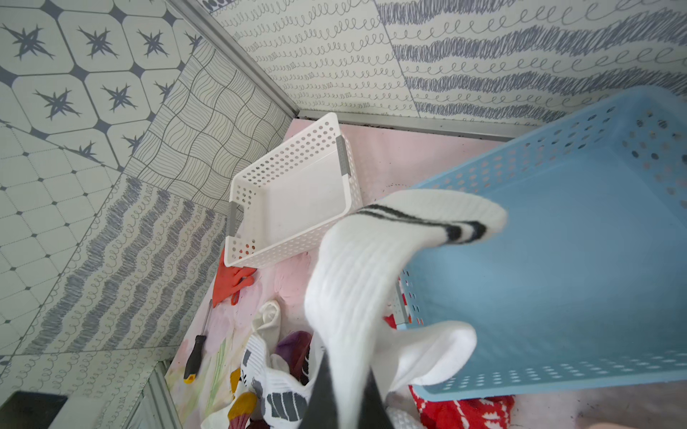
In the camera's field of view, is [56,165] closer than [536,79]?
No

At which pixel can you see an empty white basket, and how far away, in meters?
[297, 201], 0.538 meters

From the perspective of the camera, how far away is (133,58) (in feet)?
1.453

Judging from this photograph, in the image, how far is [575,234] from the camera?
0.893ft

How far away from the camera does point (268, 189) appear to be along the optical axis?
601 mm

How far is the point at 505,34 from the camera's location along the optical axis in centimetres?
26.1

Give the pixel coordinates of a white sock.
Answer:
(357, 267)

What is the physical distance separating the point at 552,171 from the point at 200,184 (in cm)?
66.6

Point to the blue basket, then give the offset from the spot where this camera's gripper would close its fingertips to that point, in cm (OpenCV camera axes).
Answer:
[558, 259], offset (24.7, 0.2, 17.7)

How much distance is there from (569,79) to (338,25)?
302 millimetres

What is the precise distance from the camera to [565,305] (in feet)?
0.839

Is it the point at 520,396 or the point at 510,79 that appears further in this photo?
the point at 510,79

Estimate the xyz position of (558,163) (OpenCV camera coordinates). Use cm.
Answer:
(27.2, -5.4, 29.9)

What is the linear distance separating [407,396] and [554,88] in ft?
1.309

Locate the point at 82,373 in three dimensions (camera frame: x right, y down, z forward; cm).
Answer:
(-54.5, 32.5, 50.9)

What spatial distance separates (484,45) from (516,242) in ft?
0.737

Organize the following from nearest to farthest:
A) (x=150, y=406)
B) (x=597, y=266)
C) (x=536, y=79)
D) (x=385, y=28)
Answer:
(x=597, y=266)
(x=536, y=79)
(x=385, y=28)
(x=150, y=406)

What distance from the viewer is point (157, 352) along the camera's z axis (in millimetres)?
614

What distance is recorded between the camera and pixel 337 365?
69mm

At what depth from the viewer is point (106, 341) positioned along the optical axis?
525mm
